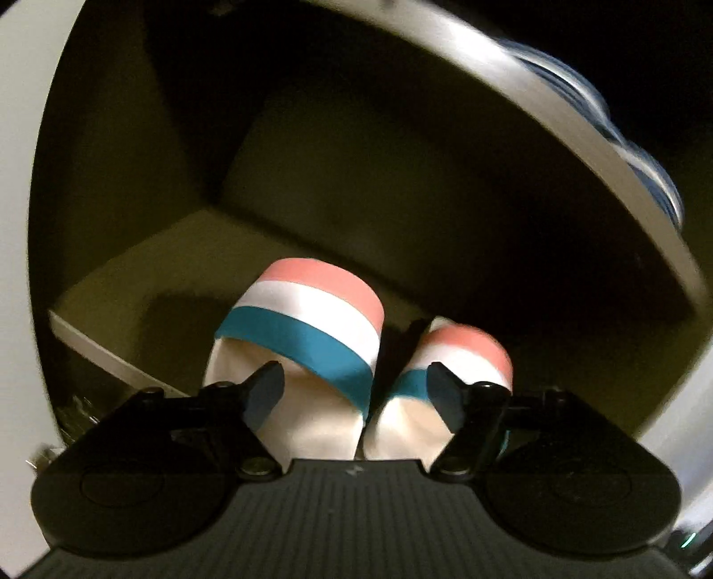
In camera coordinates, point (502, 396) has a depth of 9.8 centimeters.
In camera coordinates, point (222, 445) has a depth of 6.9 centimeters.
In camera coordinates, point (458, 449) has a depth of 6.7 centimeters.
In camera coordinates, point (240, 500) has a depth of 4.9 centimeters.
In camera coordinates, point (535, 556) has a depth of 3.4 centimeters.
